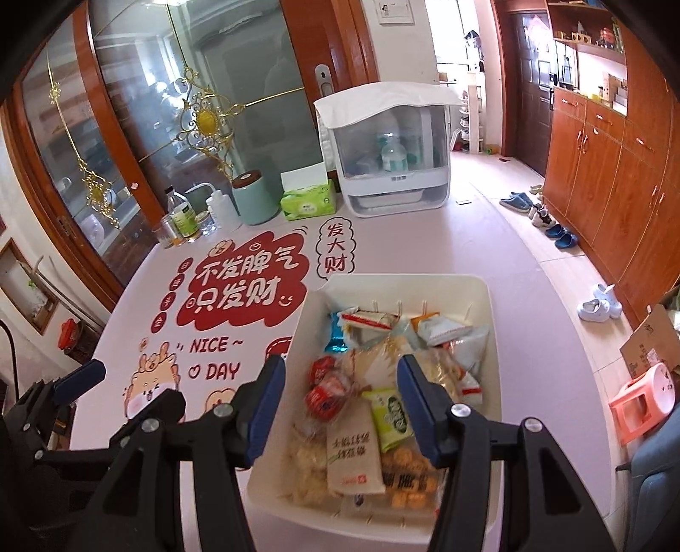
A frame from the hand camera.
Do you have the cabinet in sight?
Yes

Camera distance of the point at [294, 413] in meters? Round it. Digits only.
0.29

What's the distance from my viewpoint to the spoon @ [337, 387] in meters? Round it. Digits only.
Can't see any spoon

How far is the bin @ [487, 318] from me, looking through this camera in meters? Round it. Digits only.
0.28

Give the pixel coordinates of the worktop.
[488, 237]

